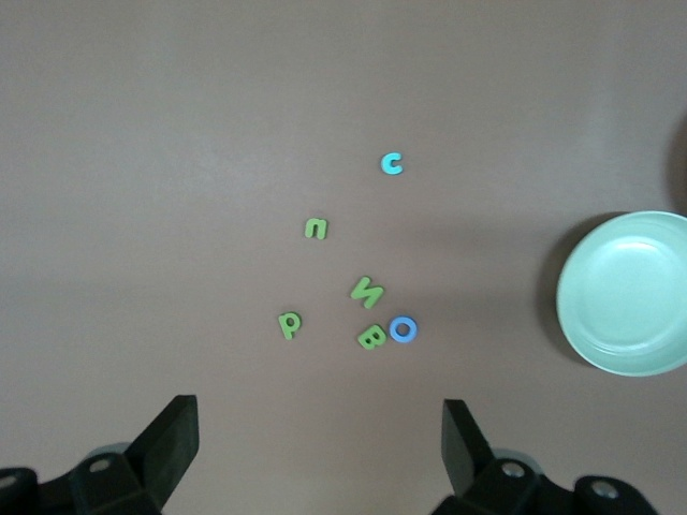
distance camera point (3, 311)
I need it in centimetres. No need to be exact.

Its depth is about 53 cm.

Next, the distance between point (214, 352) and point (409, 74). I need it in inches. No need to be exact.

~16 in

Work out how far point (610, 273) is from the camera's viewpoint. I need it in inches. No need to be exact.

It's about 20 in away.

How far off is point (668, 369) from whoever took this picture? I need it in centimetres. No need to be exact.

I'd say 49 cm.

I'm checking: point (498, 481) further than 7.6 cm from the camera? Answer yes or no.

Yes

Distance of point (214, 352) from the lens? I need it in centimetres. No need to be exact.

Somewhere near 53 cm.

